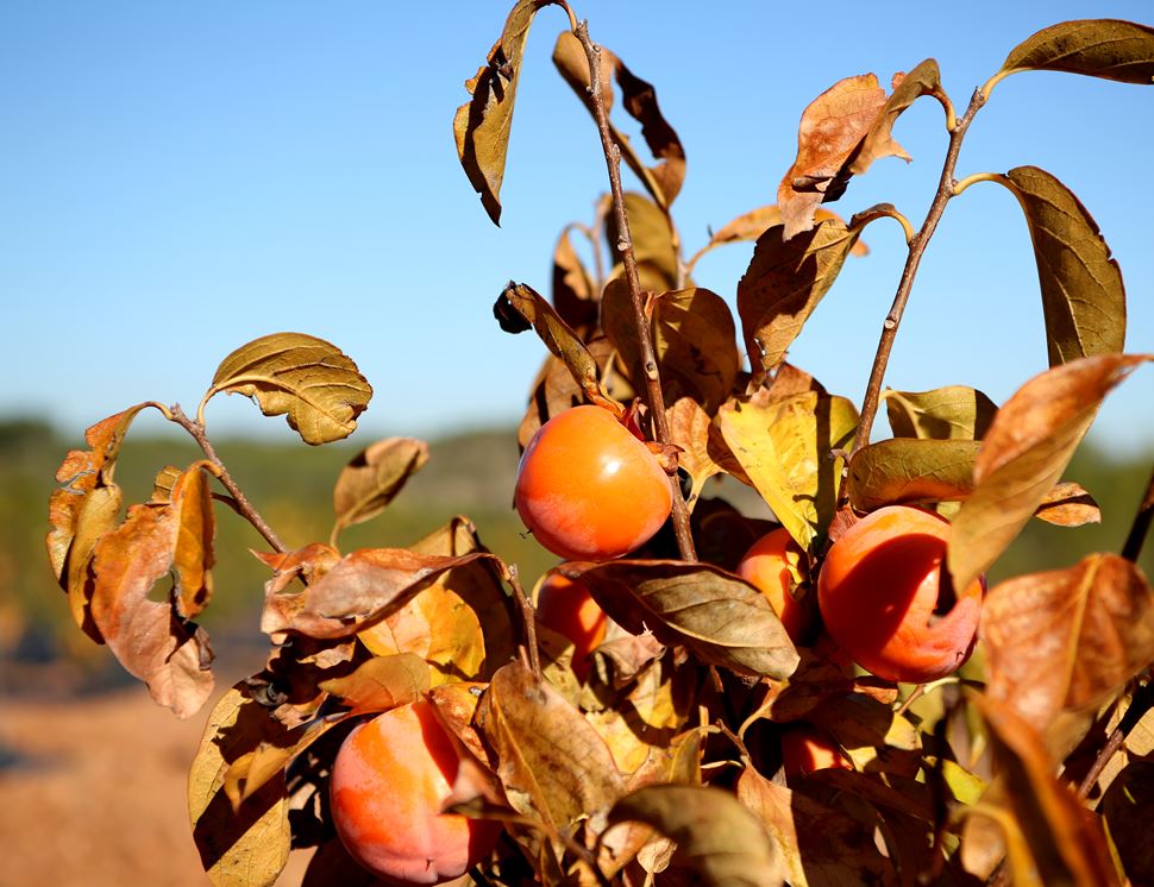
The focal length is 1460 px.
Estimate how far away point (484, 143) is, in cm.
60.2
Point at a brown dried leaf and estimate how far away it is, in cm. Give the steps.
Location: (152, 621)
Endpoints: (160, 704), (183, 473)
Size in pixels = sqrt((183 - 160)^2 + (704 - 473)^2) = 232 px
Real size ≈ 9.6 cm
Depth = focal length * real size / size in pixels = 1460 * 9.6 / 232 = 60.4 cm
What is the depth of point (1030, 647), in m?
0.49
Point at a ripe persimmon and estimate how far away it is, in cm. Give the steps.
Location: (403, 799)
Endpoints: (372, 718), (437, 882)
Size in pixels = sqrt((437 - 372)^2 + (882 - 718)^2) = 176 px
Real size ≈ 7.1 cm
Depth = focal length * real size / size in pixels = 1460 * 7.1 / 176 = 58.9 cm
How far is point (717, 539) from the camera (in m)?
0.72
